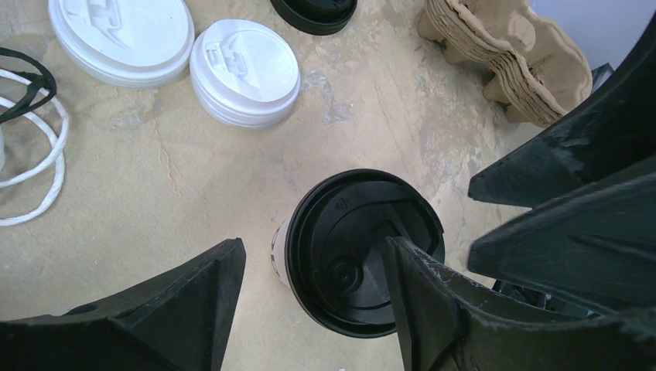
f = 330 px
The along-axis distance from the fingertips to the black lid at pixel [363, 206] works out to 1.0 inches.
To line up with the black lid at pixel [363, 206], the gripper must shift right.
